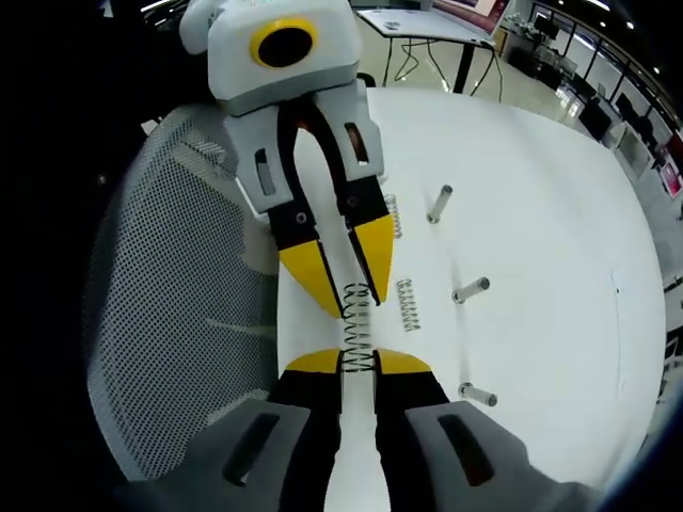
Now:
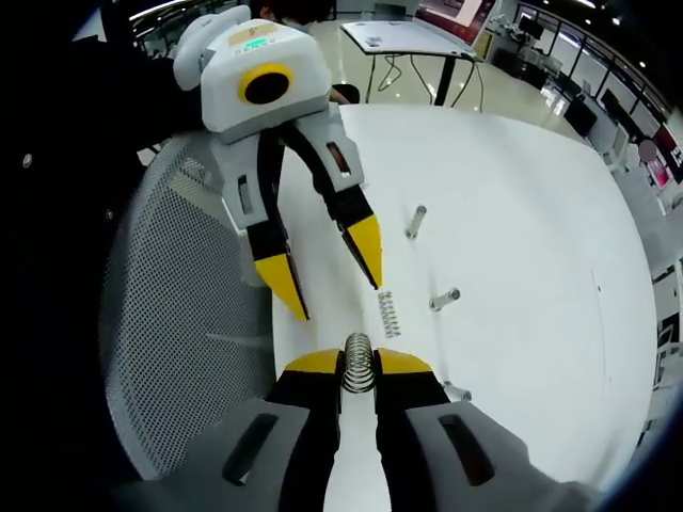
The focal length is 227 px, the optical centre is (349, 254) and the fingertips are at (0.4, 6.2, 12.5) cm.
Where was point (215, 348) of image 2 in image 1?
[214, 335]
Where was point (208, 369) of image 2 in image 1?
[206, 358]
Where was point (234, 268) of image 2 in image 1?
[237, 248]
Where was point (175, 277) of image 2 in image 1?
[172, 257]
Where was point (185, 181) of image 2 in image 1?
[189, 153]
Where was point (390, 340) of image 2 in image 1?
[408, 333]
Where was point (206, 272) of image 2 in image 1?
[207, 252]
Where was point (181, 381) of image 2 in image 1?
[175, 370]
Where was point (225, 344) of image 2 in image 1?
[227, 331]
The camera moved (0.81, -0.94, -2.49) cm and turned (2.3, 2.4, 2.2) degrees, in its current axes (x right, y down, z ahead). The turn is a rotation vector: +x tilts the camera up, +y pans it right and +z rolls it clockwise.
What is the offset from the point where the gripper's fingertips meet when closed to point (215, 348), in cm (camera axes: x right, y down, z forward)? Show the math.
Match in image 1: (214, 335)
Lens distortion: too large to triangulate
Depth by eye ≈ 20.0 cm
Right of the camera ≈ -14.7 cm
Down from the camera ≈ 10.3 cm
From the fingertips = (right, down, depth) − fingertips = (-14.7, 10.3, 20.0) − (0.4, 6.2, 12.5) = (-15.1, 4.1, 7.5) cm
Would closing now pinch that exact spot? no
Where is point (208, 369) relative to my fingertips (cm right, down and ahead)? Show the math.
Match in image 1: (206, 358)
Lens distortion: too large to triangulate
Depth by eye ≈ 18.3 cm
Right of the camera ≈ -15.0 cm
Down from the camera ≈ 12.3 cm
From the fingertips = (right, down, depth) − fingertips = (-15.0, 12.3, 18.3) − (0.4, 6.2, 12.5) = (-15.4, 6.1, 5.8) cm
Would closing now pinch that exact spot? no
